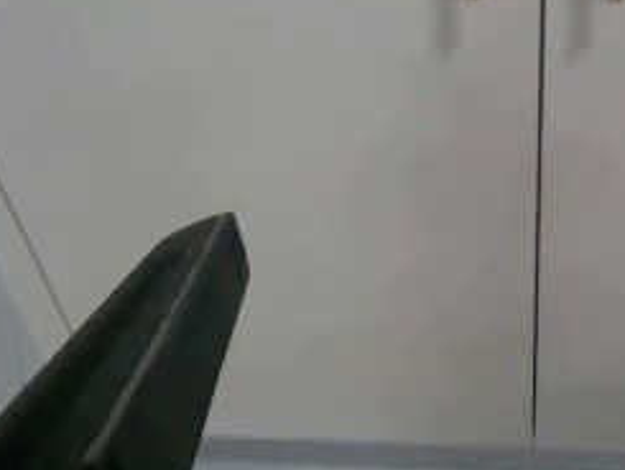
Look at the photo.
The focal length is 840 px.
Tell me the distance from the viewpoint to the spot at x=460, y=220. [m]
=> 0.595
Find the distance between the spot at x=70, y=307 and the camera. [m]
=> 0.733
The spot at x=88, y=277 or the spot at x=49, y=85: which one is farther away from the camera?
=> spot at x=88, y=277
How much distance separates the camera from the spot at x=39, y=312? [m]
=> 0.744
